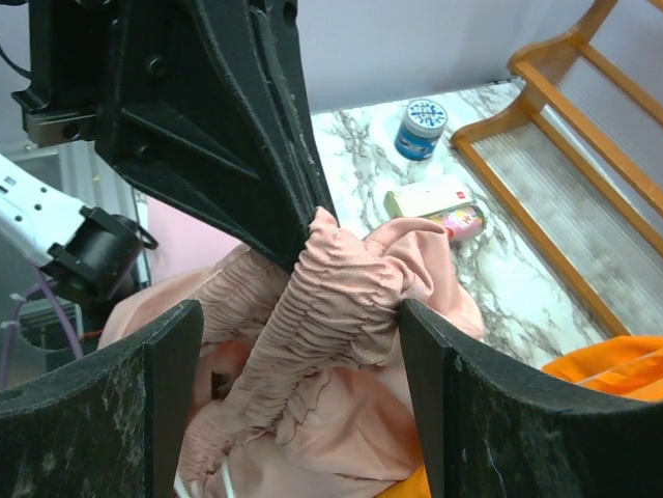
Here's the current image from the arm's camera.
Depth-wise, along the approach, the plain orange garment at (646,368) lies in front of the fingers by 1.4 inches.
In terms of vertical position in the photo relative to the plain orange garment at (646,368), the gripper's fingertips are further up.
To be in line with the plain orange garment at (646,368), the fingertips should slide 8.0 inches to the right.
